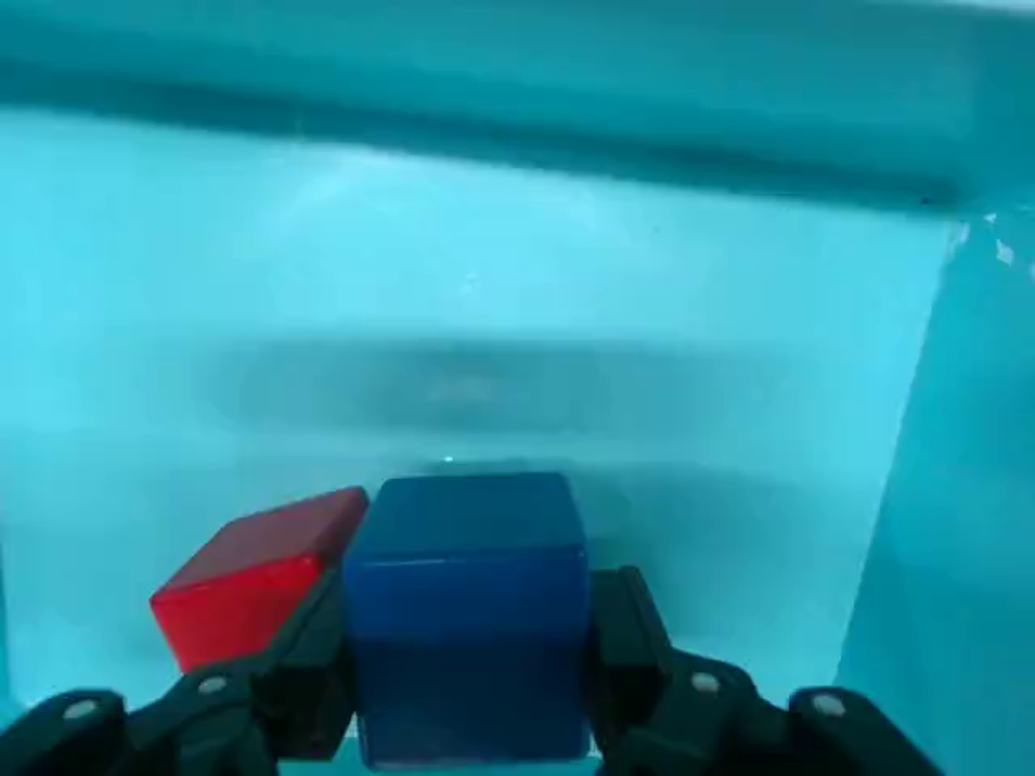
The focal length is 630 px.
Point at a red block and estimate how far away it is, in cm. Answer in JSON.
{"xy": [220, 610], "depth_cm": 15.5}
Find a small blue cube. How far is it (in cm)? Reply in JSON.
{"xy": [464, 574], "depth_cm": 11.4}
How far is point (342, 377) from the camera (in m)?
0.200
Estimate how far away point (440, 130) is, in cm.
18.2
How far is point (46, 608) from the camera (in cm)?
21.6
